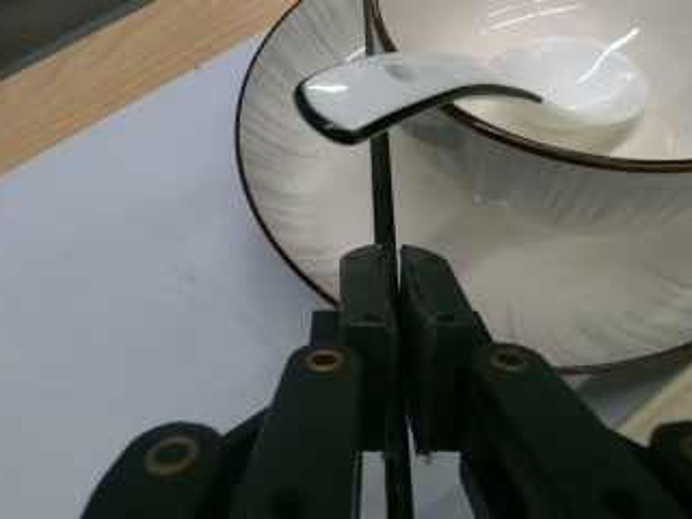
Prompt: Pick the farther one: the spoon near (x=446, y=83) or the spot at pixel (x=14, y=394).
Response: spot at pixel (x=14, y=394)

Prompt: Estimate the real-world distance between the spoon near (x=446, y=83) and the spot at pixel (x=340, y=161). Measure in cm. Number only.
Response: 8.5

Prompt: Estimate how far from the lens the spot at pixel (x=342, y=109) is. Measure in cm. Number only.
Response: 8.2

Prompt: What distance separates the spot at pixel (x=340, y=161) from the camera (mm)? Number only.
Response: 175

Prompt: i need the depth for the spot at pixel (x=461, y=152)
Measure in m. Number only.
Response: 0.105

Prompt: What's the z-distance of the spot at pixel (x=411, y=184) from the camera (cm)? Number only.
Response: 17.0

